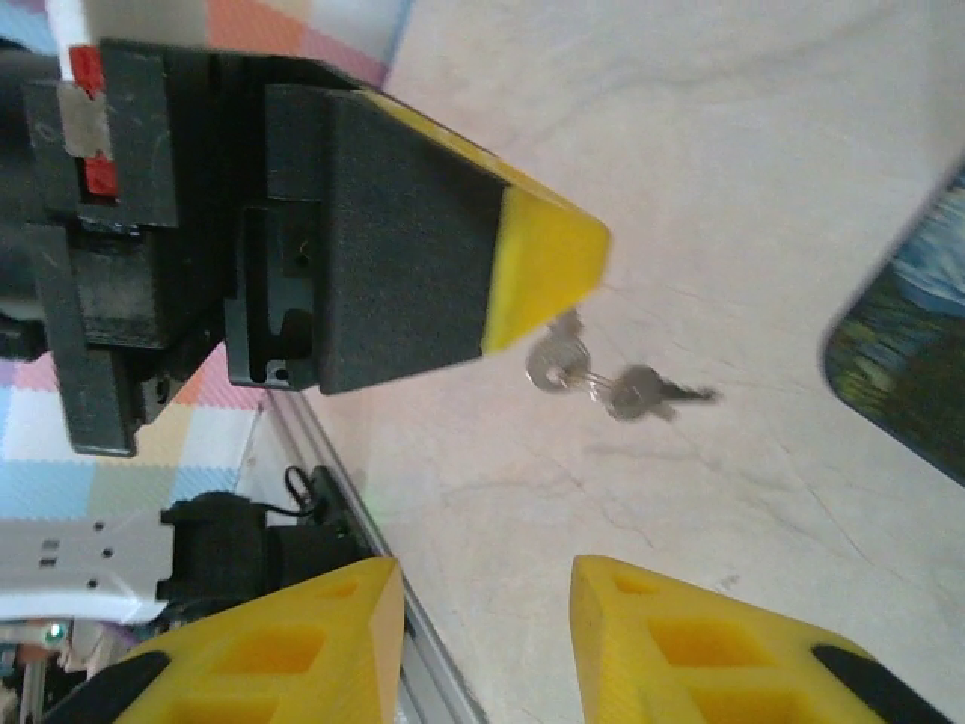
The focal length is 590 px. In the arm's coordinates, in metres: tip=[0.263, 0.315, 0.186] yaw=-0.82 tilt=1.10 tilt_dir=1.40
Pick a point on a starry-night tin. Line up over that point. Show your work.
Starry-night tin: at (905, 377)
Spot straight below the gripper: (882, 570)
Error right in the picture ≈ 0.039 m
Error up in the picture ≈ 0.043 m
Picture right, in the arm's axes = (cos(yaw), sin(yaw)) = (cos(-0.82), sin(-0.82)) = (0.682, -0.731)
Picture up, in the arm's axes = (-sin(yaw), cos(yaw)) = (0.731, 0.682)
Move = error right · picture right + error up · picture up = 0.039 · (0.682, -0.731) + 0.043 · (0.731, 0.682) = (0.058, 0.001) m
New position = tip + move = (0.263, 0.315) + (0.058, 0.001) = (0.321, 0.316) m
Length of the move = √(0.058² + 0.001²) = 0.058 m
Lined up before moving (within 0.02 m)? 0.058 ≥ 0.02, so no
